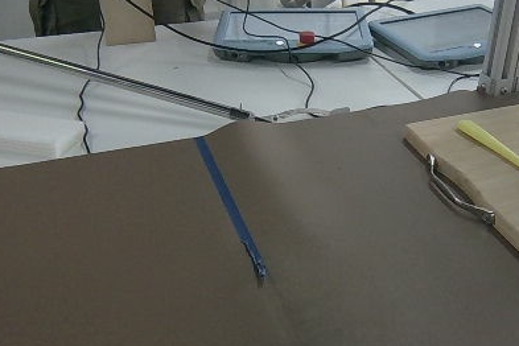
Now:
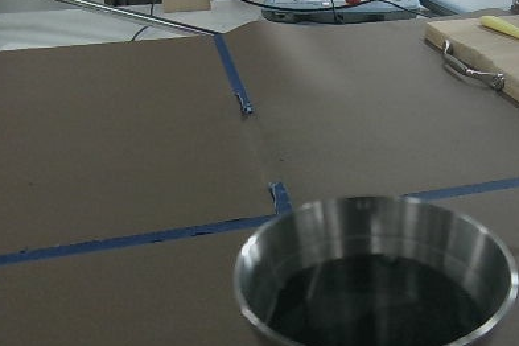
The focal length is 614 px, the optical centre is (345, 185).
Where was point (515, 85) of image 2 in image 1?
[506, 227]
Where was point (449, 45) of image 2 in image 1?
[434, 161]
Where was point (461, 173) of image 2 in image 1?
out of view
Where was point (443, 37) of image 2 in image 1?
[426, 149]
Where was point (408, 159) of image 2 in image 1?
[428, 339]
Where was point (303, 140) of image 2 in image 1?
[324, 316]
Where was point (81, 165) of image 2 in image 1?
out of view
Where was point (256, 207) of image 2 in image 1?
out of view
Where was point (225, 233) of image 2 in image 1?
out of view
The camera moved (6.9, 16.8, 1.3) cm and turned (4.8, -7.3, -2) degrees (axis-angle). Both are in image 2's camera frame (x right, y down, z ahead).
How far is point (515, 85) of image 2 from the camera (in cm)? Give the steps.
Match in image 1: (506, 227)
Lens distortion: small
Without the rotation = (506, 227) rotated by (-4.8, 7.3, 2) degrees = (593, 289)
Shift in y = 289 - 85 = 204 px
Pixels from centre = 289 - 185 = 104 px
Depth = (focal length * move down - pixels from centre * move ahead) / shift = (614 * 16.8 - 104 * 1.3) / 204 = (10315.2 - 135.2) / 204 = 10180 / 204 = 49.9 cm
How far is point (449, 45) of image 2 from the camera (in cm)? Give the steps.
Match in image 1: (434, 161)
Lens distortion: small
Without the rotation = (434, 161) rotated by (-4.8, 7.3, 2) degrees = (516, 217)
Shift in y = 217 - 45 = 172 px
Pixels from centre = 217 - 185 = 32 px
Depth = (focal length * move down - pixels from centre * move ahead) / shift = (614 * 16.8 - 32 * 1.3) / 172 = (10315.2 - 41.6) / 172 = 10273.6 / 172 = 59.7 cm
